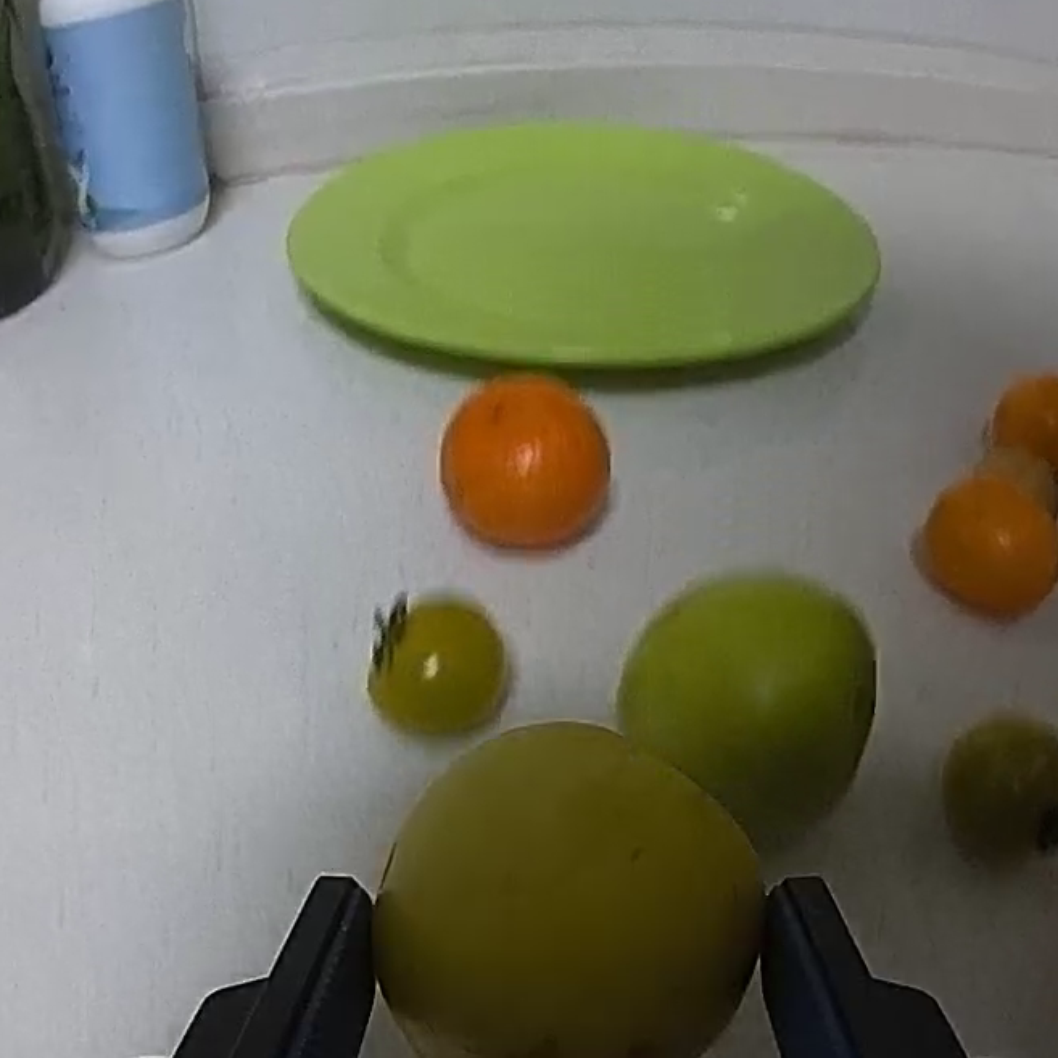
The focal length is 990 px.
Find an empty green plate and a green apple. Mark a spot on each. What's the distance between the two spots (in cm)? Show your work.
Empty green plate: at (580, 248), depth ≈ 35.4 cm
Green apple: at (749, 707), depth ≈ 16.2 cm
Gap across the image ≈ 16.3 cm
Depth gap = 35.4 − 16.2 = 19.2 cm
Distance = √(gap across the image² + depth gap²) = √(16.3² + 19.2²) = 25.2 cm
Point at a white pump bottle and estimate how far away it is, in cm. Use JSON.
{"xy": [124, 71], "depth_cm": 30.5}
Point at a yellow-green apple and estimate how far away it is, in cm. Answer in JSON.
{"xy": [572, 917], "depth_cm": 10.2}
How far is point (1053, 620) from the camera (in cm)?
23.4
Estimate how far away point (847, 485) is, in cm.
26.8
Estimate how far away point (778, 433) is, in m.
0.283
